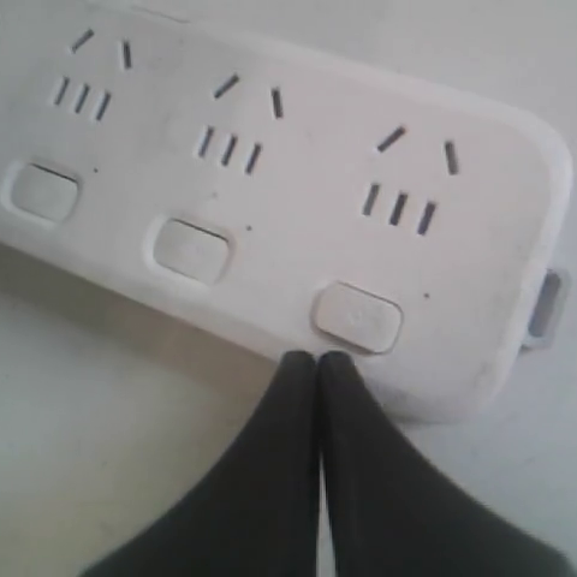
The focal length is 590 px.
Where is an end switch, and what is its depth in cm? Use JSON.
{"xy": [357, 315], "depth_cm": 12.0}
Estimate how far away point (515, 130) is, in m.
0.12
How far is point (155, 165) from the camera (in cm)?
13.6
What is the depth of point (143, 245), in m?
0.13
